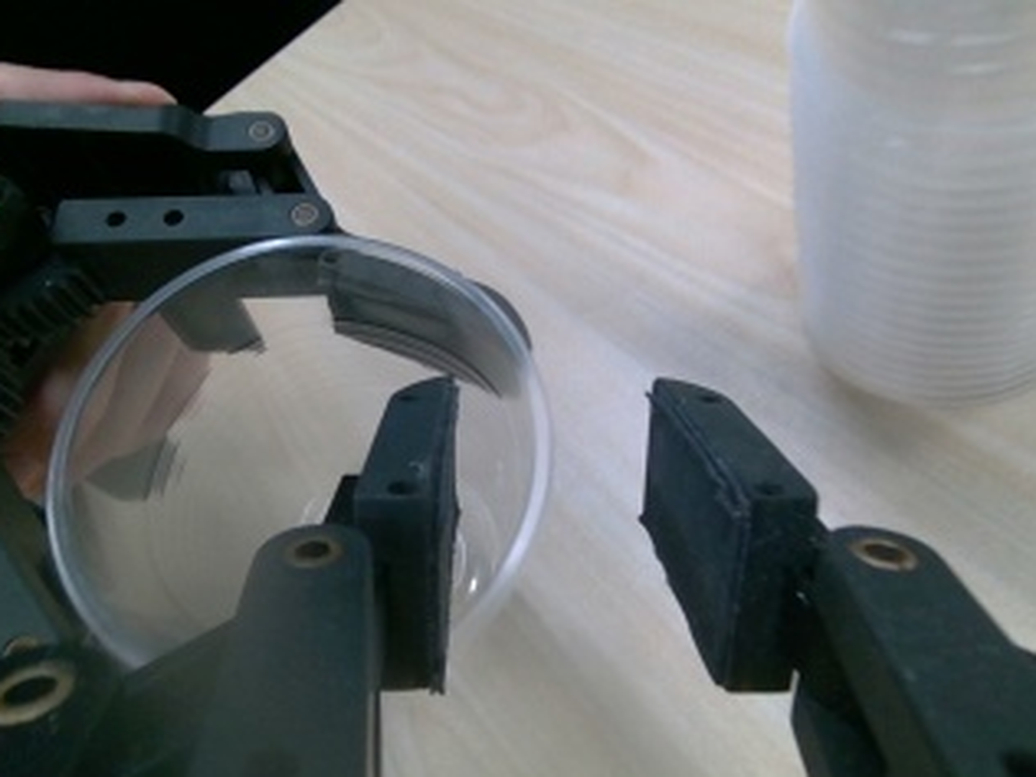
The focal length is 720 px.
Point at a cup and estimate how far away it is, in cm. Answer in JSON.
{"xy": [339, 326], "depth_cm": 13.3}
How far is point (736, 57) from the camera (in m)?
0.288
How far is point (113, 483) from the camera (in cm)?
12.2
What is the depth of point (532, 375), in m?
0.120
